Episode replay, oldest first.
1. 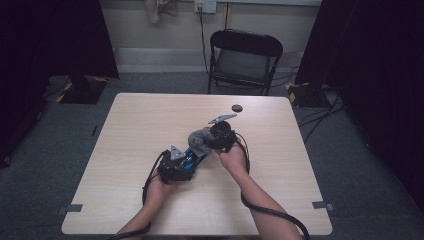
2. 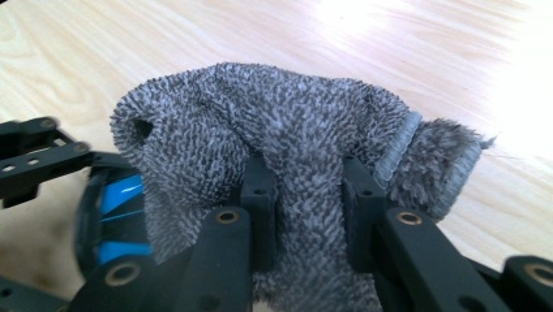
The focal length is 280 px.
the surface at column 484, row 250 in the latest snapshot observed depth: 6.6 inches
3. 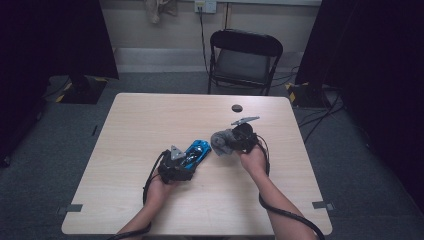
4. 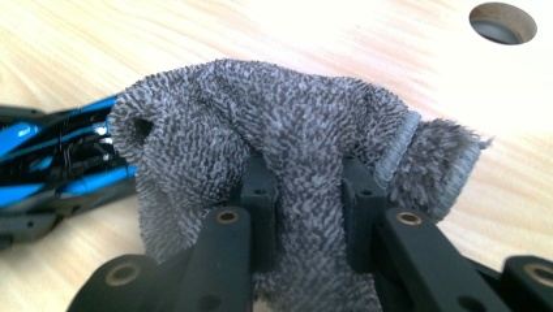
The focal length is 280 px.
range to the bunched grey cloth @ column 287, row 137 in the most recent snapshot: 3.0 inches
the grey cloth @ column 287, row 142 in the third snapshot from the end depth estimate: 3.2 inches
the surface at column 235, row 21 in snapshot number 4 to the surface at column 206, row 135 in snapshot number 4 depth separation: 6.3 inches
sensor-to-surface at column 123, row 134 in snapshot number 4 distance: 3.5 inches
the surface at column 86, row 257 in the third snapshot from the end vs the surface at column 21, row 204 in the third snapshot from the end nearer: the surface at column 86, row 257 in the third snapshot from the end
